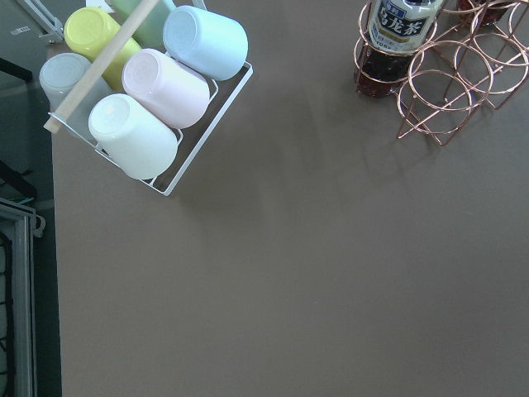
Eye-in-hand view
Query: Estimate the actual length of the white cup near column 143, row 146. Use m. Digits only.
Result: 0.102
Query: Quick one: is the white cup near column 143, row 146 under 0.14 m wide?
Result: Yes.
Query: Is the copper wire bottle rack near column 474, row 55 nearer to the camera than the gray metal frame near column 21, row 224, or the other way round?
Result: copper wire bottle rack
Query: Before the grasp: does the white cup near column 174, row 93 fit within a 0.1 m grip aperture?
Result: Yes.
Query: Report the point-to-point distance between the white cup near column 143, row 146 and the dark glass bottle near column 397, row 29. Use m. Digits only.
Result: 0.296
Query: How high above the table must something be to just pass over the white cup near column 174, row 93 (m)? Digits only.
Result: 0.162
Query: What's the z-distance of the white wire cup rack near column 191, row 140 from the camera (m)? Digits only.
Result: 0.559
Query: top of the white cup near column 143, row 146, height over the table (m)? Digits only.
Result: 0.161
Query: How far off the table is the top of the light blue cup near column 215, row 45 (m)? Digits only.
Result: 0.163
